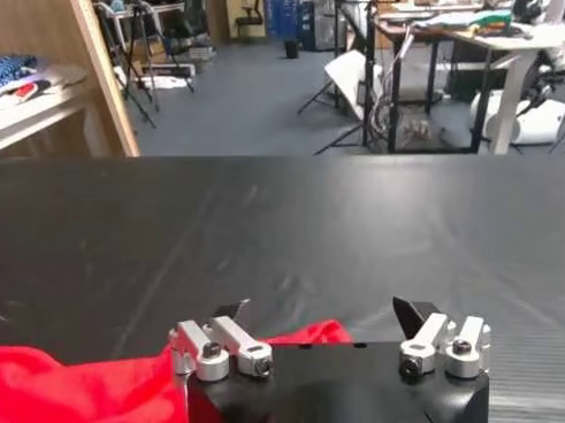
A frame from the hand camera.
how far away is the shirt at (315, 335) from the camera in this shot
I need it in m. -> 0.251 metres
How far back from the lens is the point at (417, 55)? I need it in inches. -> 159.8 inches
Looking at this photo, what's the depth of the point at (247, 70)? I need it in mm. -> 4927 millimetres
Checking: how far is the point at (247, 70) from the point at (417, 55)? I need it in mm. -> 2099 millimetres
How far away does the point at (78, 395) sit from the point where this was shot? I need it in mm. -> 227 millimetres
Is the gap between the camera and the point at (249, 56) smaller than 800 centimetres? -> yes
